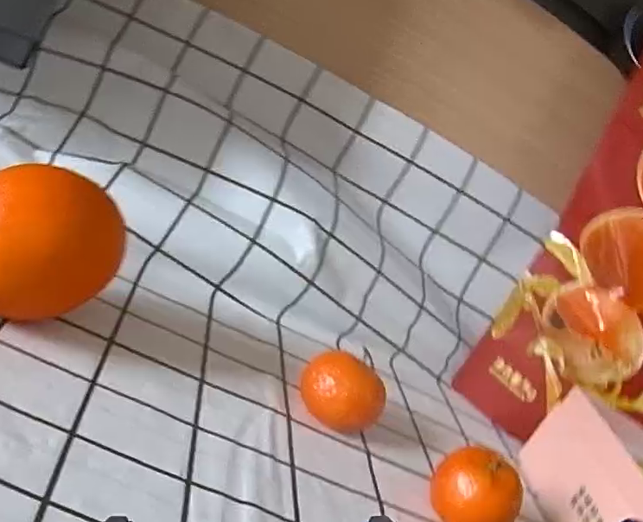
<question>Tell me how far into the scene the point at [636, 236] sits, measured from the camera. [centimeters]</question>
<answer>About 44.8cm.</answer>
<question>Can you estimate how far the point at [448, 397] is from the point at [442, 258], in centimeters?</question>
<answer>Somewhere around 11.7cm.</answer>
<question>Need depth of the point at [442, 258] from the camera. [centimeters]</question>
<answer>Close to 53.3cm.</answer>
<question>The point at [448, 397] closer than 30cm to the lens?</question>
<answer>No</answer>
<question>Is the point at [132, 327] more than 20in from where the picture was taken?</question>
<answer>No</answer>
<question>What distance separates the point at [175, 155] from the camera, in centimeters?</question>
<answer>Looks like 42.8cm.</answer>
